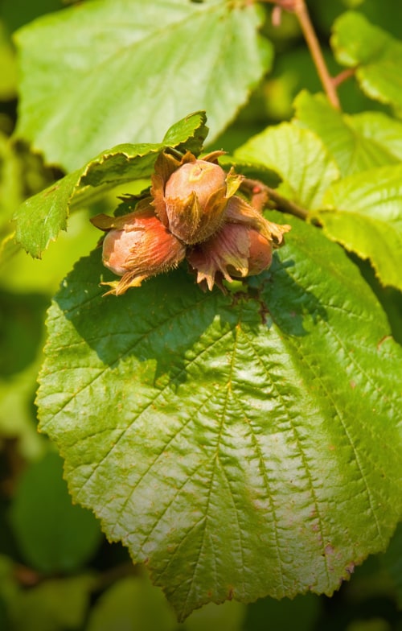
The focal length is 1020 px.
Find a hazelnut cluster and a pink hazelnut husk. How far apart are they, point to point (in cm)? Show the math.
Hazelnut cluster: at (189, 227), depth ≈ 23.8 cm
Pink hazelnut husk: at (137, 248), depth ≈ 24.3 cm
Difference in the image plane ≈ 1.3 cm
Depth difference = 24.3 - 23.8 = 0.5 cm
Distance = √(difference in the image plane² + depth difference²) = √(1.3² + 0.5²) = 1.4 cm
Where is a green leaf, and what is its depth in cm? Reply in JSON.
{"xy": [99, 178], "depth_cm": 25.6}
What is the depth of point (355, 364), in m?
0.274
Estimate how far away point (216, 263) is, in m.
0.248
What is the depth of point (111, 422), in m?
0.266
